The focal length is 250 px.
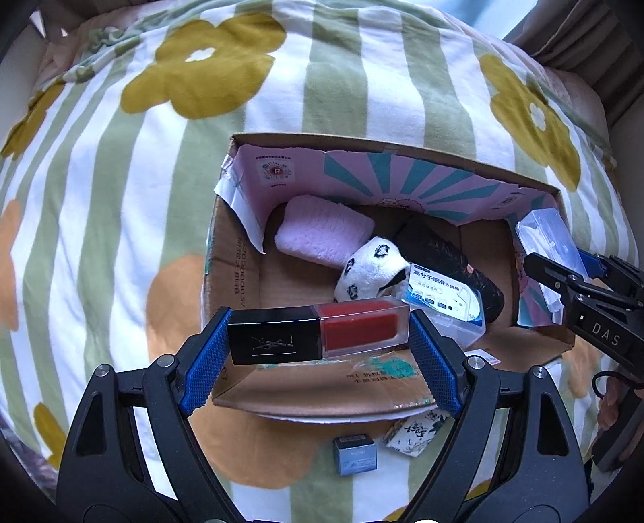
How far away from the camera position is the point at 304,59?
24.0 cm

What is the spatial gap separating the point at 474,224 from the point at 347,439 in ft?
0.88

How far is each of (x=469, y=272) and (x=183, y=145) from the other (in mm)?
327

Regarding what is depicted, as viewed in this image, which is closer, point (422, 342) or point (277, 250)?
point (422, 342)

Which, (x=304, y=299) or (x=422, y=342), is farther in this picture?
(x=304, y=299)

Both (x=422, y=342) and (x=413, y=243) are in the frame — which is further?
(x=413, y=243)

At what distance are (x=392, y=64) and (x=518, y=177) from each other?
0.23 metres

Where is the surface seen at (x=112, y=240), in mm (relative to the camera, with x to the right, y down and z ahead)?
(-245, -23, 214)

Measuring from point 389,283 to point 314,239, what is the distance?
0.235ft

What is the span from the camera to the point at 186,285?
0.21 metres

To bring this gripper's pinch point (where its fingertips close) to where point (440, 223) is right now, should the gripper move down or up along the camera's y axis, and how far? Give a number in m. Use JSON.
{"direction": "up", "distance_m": 0.074}

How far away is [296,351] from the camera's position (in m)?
0.10

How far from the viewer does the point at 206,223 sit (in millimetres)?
224

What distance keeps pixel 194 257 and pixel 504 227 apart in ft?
1.16

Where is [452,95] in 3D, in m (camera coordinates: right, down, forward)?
(0.174, -0.220, 0.243)

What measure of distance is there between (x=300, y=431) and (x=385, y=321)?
0.586 feet

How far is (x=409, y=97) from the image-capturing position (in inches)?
9.26

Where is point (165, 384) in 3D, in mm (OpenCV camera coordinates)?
(-47, 37, 56)

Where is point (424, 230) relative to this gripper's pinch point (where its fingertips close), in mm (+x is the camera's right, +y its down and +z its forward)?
(92, -62, 79)

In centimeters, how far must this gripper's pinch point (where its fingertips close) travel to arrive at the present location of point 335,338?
3.1

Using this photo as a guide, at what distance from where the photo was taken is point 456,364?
0.07 metres

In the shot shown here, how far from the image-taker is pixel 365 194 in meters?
0.21

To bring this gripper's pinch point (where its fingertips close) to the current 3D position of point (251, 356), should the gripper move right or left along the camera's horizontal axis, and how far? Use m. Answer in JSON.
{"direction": "left", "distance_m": 0.029}

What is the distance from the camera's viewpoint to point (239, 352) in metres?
0.09

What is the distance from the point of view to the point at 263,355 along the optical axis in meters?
0.10
